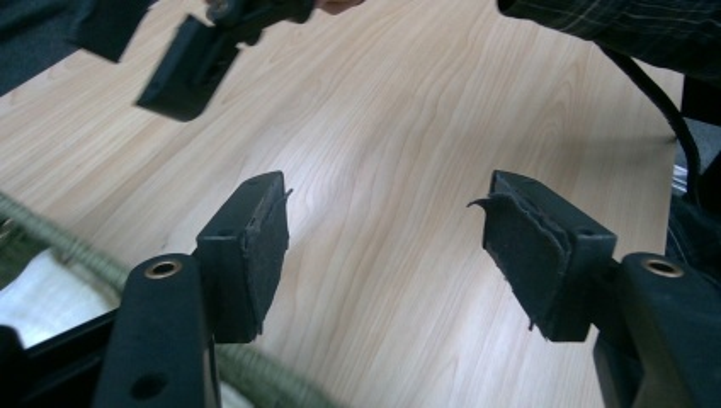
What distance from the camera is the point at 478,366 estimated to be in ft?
0.828

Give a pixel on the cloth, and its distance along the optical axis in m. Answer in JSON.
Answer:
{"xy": [41, 298], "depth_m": 0.249}

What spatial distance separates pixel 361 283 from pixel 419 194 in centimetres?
9.6

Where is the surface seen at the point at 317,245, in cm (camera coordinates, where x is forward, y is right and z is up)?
(29.3, -3.4, -3.3)

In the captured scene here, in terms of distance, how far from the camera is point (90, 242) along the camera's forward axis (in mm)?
282

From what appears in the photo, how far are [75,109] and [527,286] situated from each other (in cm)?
42.5

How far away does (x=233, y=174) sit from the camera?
0.324m

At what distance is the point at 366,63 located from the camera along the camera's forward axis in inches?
16.24

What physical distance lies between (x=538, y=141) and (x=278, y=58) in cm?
28.9

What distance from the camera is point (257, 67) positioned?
40.0 cm

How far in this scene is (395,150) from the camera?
0.348 metres

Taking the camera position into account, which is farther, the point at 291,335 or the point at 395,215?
the point at 395,215

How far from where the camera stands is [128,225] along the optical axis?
29.2 centimetres

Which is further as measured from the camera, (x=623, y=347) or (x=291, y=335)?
(x=291, y=335)

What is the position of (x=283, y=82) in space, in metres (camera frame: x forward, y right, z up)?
(0.389, -0.082, 0.129)

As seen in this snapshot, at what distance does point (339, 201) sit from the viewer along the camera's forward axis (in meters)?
0.315

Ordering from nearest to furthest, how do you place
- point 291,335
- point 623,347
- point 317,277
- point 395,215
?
point 623,347, point 291,335, point 317,277, point 395,215

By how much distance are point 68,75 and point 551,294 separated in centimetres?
47.8
